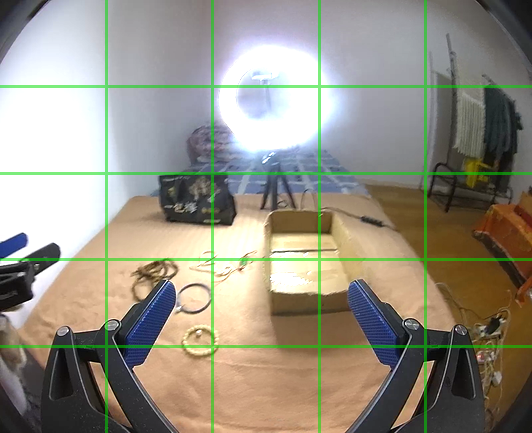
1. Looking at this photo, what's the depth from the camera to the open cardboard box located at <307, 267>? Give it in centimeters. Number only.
40.6
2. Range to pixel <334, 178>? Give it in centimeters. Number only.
94.4
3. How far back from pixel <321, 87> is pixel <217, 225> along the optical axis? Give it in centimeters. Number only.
19.0
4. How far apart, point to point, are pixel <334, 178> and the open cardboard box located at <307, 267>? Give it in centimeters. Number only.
67.0
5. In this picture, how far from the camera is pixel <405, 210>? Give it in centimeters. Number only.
130.7
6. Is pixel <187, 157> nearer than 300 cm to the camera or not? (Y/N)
Y
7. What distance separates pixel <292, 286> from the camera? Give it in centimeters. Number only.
36.2
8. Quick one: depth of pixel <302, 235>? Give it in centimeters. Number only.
50.7
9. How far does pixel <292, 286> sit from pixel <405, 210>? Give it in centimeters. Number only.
143.1
